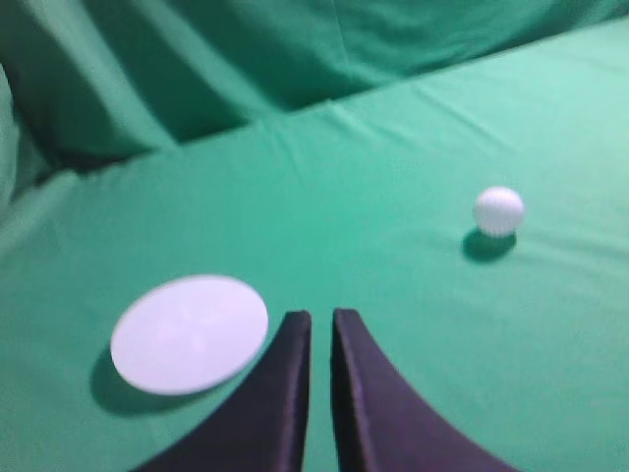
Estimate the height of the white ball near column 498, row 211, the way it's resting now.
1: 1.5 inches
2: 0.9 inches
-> 1
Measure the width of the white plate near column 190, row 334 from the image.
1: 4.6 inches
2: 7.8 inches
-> 1
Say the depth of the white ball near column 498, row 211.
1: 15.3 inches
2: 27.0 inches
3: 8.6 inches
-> 1
